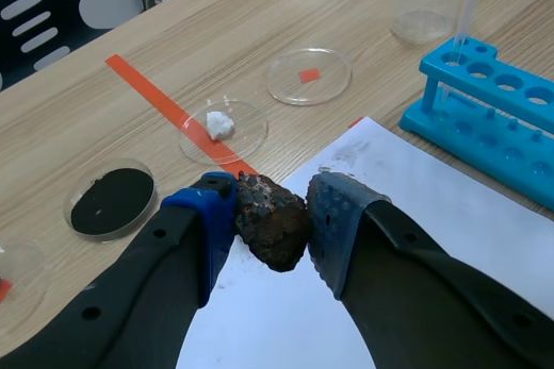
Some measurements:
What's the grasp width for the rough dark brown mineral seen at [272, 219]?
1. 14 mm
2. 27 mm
2. 27 mm
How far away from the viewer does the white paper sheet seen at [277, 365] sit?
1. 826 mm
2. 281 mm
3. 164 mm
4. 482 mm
2. 281 mm
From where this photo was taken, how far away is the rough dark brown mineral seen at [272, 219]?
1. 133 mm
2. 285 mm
1. 133 mm
